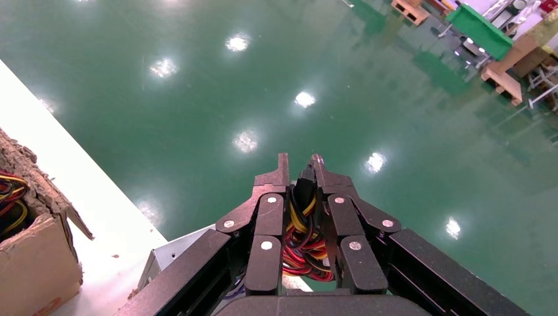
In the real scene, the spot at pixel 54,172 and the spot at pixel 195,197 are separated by 1.003 metres, point to point.
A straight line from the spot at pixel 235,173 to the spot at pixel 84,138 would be 0.795 metres long.
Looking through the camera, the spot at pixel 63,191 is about 0.524 metres away.
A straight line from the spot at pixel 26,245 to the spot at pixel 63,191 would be 0.320 metres long.
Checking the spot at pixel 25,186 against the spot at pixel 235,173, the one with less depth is the spot at pixel 25,186.
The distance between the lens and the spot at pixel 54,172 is 0.534 metres.
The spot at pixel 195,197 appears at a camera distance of 1.522 metres.
